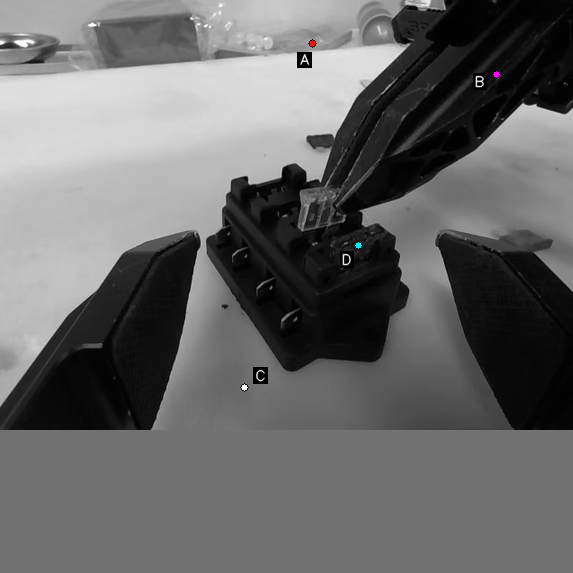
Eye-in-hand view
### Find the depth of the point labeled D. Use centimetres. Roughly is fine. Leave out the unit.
10

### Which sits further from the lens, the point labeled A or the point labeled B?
point labeled A

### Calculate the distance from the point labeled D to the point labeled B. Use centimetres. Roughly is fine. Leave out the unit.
6

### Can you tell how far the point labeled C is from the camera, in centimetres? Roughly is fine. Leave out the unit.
10

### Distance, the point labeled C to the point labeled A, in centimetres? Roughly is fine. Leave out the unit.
61

